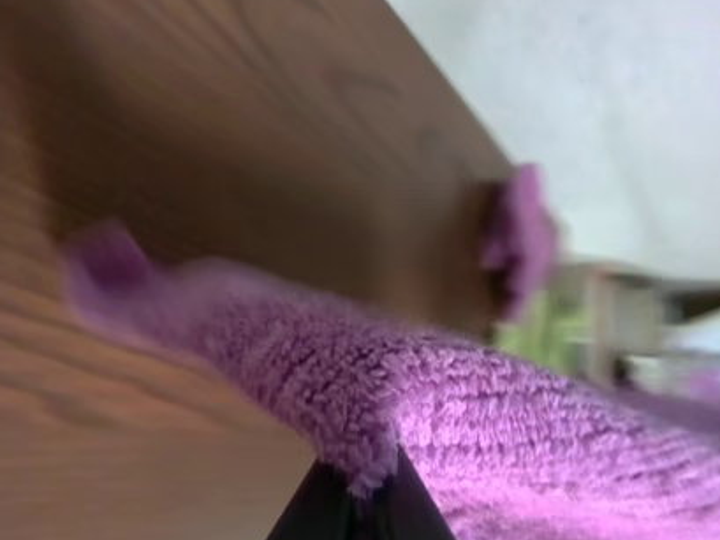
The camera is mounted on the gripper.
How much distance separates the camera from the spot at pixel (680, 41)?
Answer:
Approximately 55.0 centimeters
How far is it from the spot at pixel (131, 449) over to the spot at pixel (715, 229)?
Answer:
Approximately 108.8 centimeters
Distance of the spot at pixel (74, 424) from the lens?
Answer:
Approximately 23.9 centimeters
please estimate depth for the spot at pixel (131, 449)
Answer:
Approximately 26.2 centimeters
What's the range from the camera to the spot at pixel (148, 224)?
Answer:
Approximately 27.3 centimeters
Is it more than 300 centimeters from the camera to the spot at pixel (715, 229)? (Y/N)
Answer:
N
